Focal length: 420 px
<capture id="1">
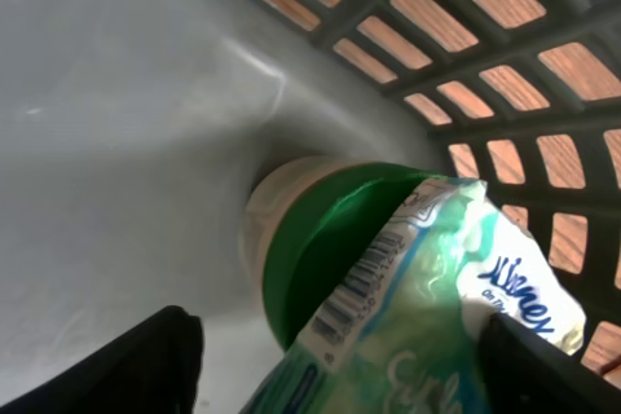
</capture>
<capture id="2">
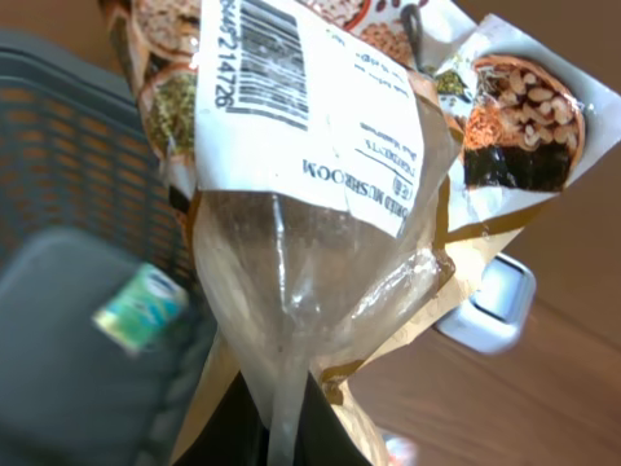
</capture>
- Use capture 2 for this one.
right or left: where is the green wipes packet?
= left
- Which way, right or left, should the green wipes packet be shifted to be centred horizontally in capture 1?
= left
